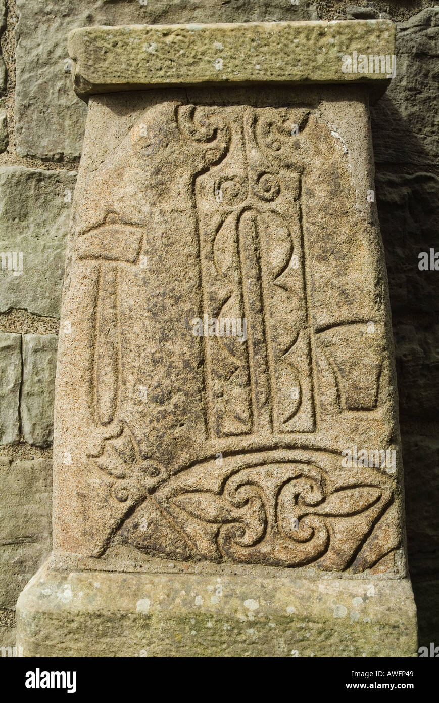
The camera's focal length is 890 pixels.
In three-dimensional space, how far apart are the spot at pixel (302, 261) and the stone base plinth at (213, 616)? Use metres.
about 0.631 metres
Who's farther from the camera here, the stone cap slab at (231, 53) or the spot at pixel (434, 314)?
the spot at pixel (434, 314)
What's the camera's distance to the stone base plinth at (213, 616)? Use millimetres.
about 1523 millimetres
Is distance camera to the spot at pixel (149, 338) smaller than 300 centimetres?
yes
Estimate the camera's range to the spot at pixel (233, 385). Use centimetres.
about 156.8 centimetres
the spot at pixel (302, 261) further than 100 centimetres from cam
yes
